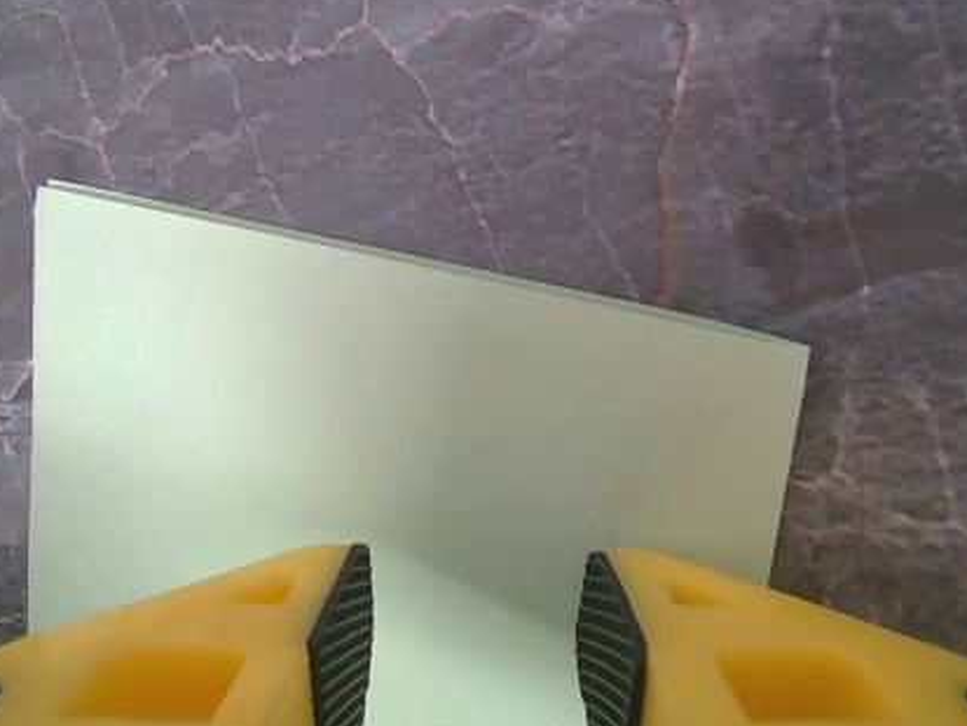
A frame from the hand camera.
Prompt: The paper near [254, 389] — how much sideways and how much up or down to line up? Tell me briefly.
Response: 27 millimetres to the left and 10 millimetres up, roughly.

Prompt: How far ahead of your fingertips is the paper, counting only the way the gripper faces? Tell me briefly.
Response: 21 millimetres.

